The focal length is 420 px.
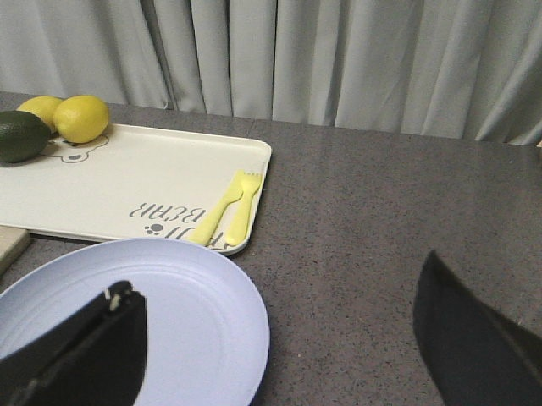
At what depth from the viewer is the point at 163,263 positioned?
404 mm

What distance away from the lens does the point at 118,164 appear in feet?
1.897

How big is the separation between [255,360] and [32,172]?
40.7 cm

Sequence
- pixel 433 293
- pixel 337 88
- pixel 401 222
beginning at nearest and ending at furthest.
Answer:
pixel 433 293 < pixel 401 222 < pixel 337 88

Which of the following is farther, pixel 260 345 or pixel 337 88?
pixel 337 88

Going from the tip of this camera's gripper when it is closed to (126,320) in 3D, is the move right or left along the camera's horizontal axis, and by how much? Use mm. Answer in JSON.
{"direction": "left", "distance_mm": 38}

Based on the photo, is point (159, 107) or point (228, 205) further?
point (159, 107)

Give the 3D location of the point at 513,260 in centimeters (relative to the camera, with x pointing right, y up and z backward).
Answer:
(26.9, -7.3, -46.2)

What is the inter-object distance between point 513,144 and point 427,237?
1.173 feet

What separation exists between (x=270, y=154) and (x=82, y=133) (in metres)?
0.269

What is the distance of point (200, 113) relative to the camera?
0.751m

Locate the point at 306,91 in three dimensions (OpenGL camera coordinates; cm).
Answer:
(6.5, 17.6, -72.1)

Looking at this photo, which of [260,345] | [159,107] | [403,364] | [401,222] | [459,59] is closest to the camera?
[260,345]

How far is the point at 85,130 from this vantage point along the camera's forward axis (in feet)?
1.957

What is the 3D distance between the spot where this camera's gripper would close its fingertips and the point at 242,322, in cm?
24.8

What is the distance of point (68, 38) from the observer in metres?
0.717

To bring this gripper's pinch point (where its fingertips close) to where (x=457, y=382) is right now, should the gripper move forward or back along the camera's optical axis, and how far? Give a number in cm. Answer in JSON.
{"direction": "back", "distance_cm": 2.4}

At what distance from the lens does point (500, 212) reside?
0.539 meters

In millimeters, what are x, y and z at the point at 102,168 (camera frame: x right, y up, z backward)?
(-224, 33, -567)

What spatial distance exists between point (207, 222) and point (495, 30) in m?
0.515

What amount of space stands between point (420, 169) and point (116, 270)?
447 millimetres

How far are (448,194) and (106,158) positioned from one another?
0.476m

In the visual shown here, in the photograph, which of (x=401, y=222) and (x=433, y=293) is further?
(x=401, y=222)

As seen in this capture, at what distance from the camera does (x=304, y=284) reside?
1.353 feet

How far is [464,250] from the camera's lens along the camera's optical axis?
0.470 meters

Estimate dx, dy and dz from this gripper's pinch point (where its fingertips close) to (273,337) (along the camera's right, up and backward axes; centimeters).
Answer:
(0.1, -9.2, -24.3)

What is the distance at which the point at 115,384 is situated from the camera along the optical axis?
0.098m
